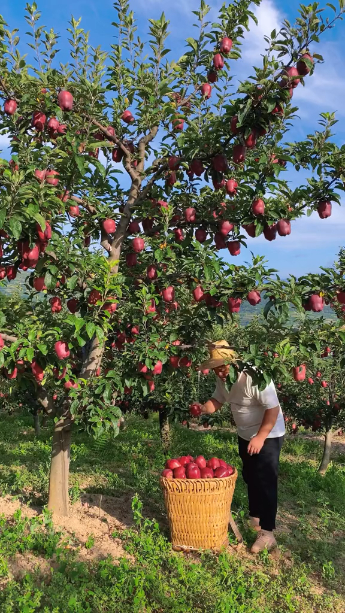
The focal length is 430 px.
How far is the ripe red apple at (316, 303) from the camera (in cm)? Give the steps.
Edge pixels: (316, 294), (316, 312)
Actual size ≈ 12.5 cm
Size in pixels = 312 - 294 = 18 px
Depth = focal length * actual size / size in pixels = 430 * 12.5 / 18 = 298.6 cm
